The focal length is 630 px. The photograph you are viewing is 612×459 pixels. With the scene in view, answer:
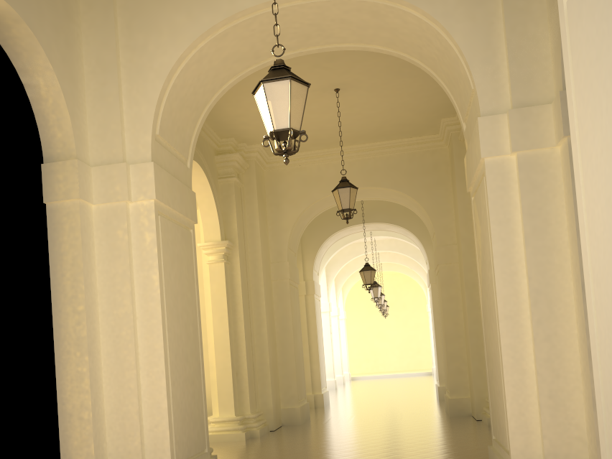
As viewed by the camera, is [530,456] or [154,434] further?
[154,434]

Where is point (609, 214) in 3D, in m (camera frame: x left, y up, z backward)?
(-1.38, 0.06, -2.96)

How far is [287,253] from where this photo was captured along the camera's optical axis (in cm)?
1564

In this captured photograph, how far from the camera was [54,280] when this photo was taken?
678 centimetres

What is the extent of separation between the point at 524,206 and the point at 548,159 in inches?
20.2

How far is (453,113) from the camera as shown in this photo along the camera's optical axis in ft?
46.2

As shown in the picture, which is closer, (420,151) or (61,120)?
(61,120)

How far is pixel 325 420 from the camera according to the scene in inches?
603

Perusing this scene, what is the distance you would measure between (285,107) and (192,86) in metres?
3.08

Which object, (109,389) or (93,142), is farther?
(93,142)

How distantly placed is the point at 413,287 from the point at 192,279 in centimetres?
3430

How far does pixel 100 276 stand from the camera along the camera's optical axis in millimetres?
7024

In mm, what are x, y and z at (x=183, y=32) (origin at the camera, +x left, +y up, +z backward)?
(1391, 2193, -7493)

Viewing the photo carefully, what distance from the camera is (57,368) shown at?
6.59 meters

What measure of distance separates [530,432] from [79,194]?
5318 millimetres

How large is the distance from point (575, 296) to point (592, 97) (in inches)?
138

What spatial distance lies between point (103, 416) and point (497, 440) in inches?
180

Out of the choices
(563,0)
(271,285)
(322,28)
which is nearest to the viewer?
(563,0)

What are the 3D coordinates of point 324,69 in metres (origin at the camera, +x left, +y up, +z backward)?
(-0.31, 2.73, -11.47)

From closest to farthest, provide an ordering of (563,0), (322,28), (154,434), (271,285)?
(563,0) → (154,434) → (322,28) → (271,285)

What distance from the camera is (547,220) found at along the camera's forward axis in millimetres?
6400

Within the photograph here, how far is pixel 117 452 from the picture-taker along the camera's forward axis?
6.63 meters

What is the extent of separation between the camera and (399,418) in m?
14.7
